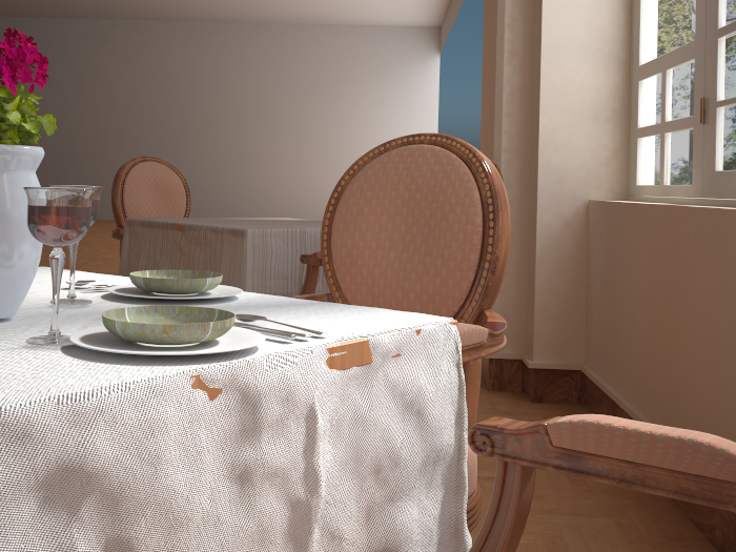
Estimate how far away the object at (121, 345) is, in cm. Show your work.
Opposite edges: (70, 340), (264, 340)
Actual size: about 17.3 cm
Size in pixels = 264 - 70 = 194 px
Focal length: about 930 px
Distance = focal length * actual size / size in pixels = 930 * 17.3 / 194 = 82.9 cm
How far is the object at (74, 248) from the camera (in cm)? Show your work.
Opposite edges: (76, 184), (76, 305)
Actual size: about 13.9 cm
Size in pixels = 305 - 184 = 121 px
Distance = focal length * actual size / size in pixels = 930 * 13.9 / 121 = 106.8 cm
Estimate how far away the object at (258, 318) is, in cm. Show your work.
Opposite edges: (235, 319), (323, 332)
Actual size: about 9.0 cm
Size in pixels = sqrt((323 - 235)^2 + (332 - 319)^2) = 89 px
Distance = focal length * actual size / size in pixels = 930 * 9.0 / 89 = 94.0 cm
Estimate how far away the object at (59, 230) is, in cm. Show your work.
Opposite edges: (58, 186), (58, 343)
Actual size: about 13.8 cm
Size in pixels = 343 - 186 = 157 px
Distance = focal length * actual size / size in pixels = 930 * 13.8 / 157 = 81.7 cm
